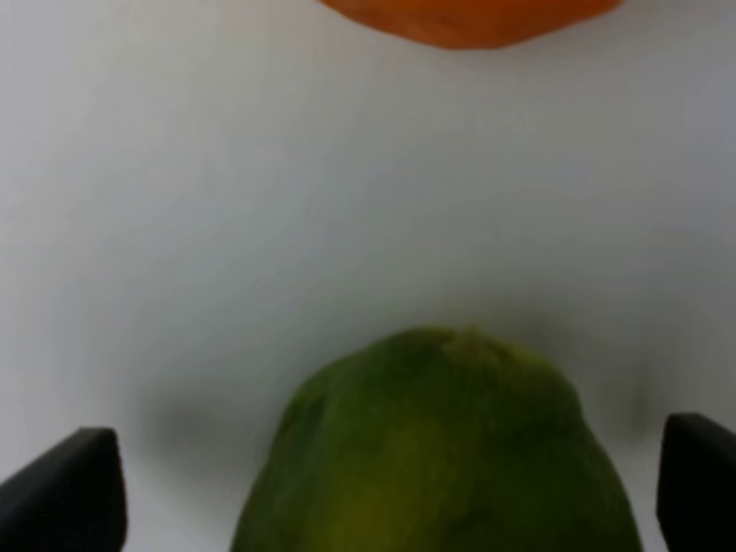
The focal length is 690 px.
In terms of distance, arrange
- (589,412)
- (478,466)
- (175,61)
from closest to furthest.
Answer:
(478,466) → (175,61) → (589,412)

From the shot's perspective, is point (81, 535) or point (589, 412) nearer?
point (81, 535)

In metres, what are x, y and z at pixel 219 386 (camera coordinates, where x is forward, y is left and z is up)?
(0.132, 0.028, -0.020)

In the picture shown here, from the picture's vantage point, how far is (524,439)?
92 millimetres

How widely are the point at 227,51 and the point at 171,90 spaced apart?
0.038 ft

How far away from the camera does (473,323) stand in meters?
0.130

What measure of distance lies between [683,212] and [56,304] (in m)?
0.115

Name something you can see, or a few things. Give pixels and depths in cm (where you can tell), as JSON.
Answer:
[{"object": "citrus", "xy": [437, 449], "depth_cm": 9.1}, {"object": "orange", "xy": [466, 17]}]

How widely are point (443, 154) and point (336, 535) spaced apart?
2.60 inches

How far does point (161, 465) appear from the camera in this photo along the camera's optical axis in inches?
5.36

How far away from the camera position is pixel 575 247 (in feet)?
0.421

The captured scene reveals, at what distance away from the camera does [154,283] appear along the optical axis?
0.415 feet

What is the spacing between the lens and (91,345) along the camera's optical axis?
5.09 inches

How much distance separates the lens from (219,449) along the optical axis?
0.136m

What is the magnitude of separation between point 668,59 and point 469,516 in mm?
85

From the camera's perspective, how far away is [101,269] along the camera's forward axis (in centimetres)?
12.6

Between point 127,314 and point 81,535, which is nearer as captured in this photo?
point 81,535

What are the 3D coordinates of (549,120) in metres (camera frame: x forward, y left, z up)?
(0.122, -0.032, 0.028)
